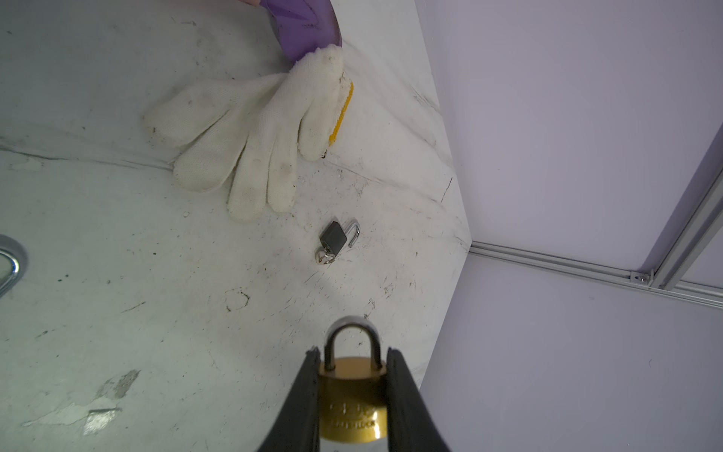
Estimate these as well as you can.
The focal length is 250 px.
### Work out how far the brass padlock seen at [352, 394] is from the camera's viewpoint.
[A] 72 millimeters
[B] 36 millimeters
A

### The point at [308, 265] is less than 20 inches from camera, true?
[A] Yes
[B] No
A

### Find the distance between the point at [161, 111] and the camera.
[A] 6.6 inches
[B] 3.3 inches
A

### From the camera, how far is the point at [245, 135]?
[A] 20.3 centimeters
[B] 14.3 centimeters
A

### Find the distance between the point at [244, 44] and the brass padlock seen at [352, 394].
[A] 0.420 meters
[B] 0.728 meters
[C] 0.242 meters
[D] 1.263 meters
C

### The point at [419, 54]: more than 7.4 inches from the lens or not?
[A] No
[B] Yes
B

